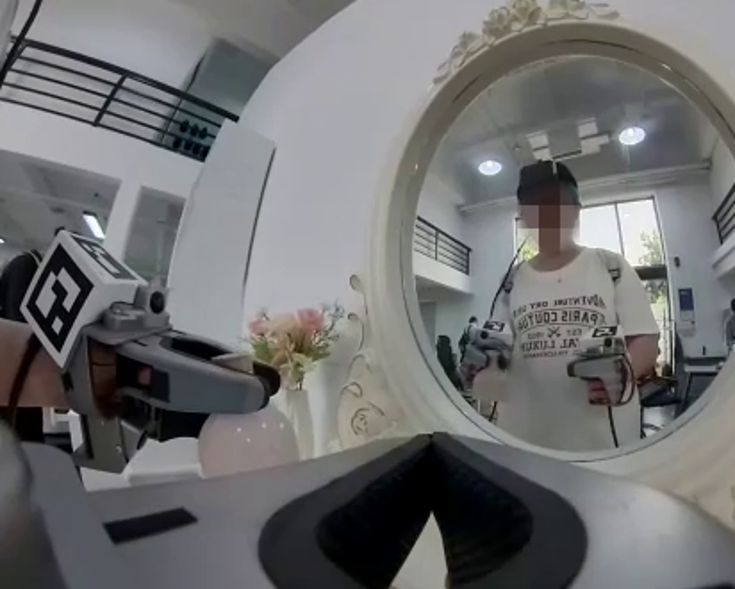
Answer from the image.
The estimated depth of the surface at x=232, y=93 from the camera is 3413 mm.
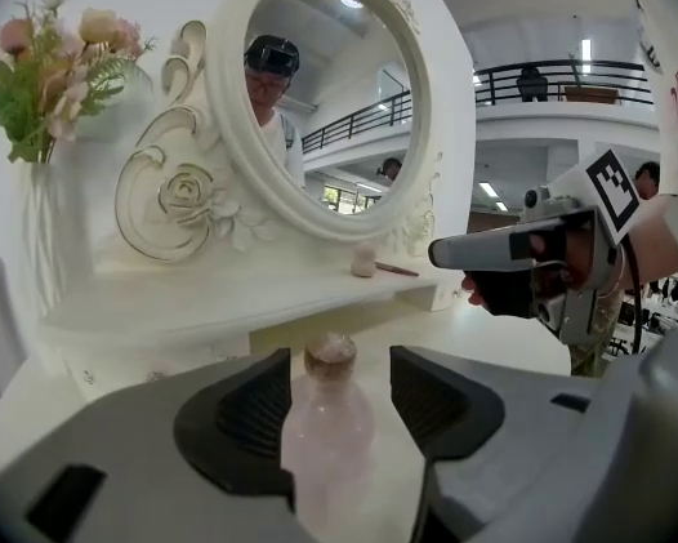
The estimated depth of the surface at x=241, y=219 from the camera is 236 mm.
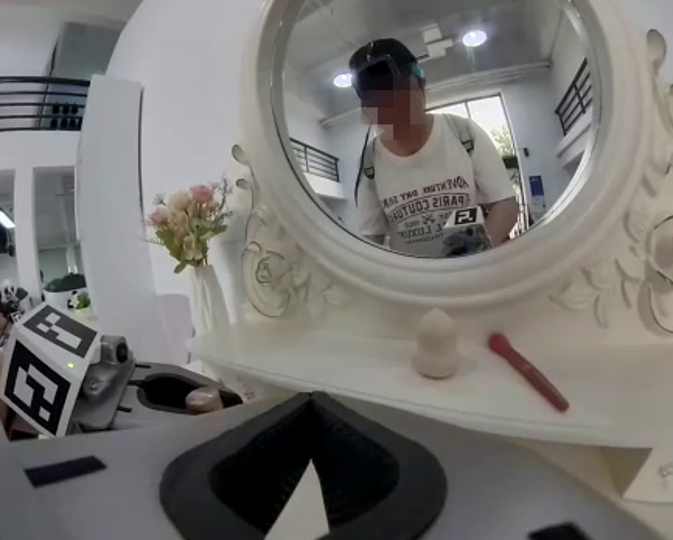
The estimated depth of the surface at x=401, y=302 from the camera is 267 mm.
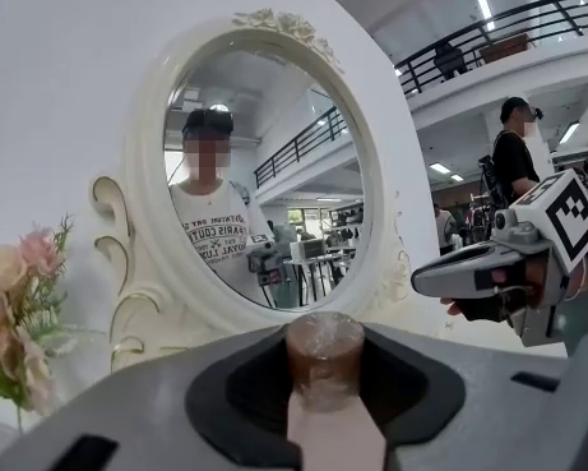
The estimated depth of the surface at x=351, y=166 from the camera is 483 mm.
